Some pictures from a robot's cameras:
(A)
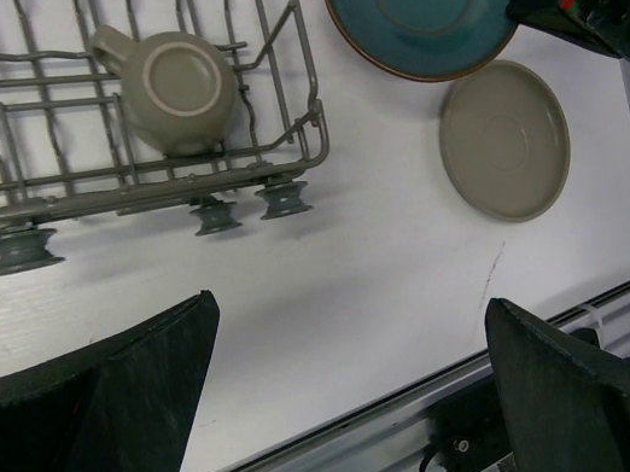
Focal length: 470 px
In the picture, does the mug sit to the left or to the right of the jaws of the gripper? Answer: left
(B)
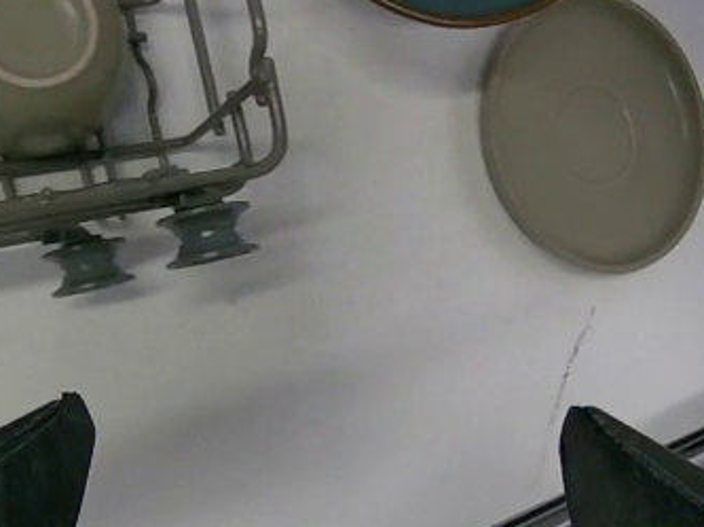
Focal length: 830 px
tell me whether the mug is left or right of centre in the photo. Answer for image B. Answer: left
